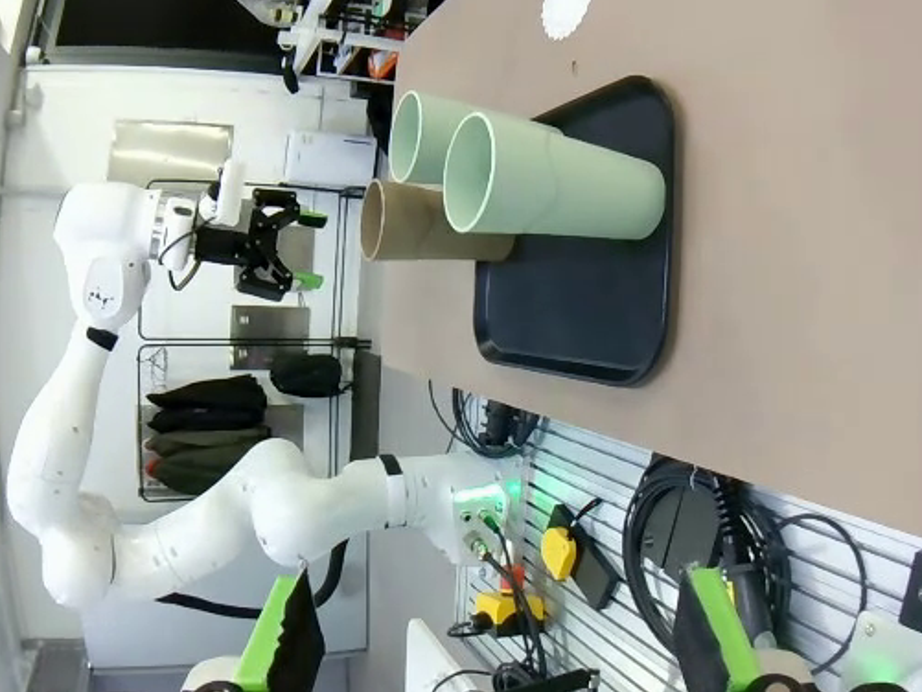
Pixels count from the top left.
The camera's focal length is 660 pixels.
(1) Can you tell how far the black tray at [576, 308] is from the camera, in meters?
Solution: Roughly 0.613 m.
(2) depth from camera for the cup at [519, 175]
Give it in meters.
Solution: Roughly 0.426 m.
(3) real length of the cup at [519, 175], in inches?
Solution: Roughly 6.7 in.
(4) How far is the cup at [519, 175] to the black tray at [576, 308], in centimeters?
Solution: Roughly 20.8 cm.
